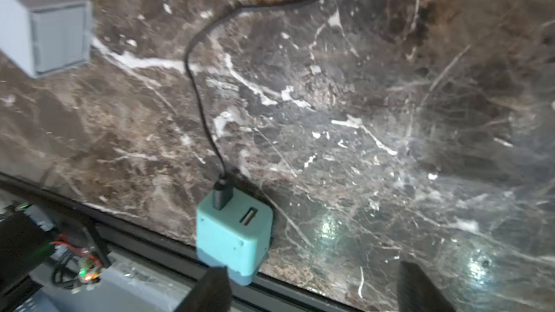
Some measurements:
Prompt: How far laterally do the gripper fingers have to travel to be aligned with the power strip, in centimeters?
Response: 14 centimetres left.

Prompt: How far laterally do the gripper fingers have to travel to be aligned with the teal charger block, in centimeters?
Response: 4 centimetres left.

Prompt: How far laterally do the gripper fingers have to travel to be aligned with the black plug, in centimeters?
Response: 5 centimetres left.

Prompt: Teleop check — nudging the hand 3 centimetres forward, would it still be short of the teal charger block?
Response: Yes.

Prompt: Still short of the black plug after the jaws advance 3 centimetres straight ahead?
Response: Yes.

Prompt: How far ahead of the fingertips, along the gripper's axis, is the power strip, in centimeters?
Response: About 8 centimetres.

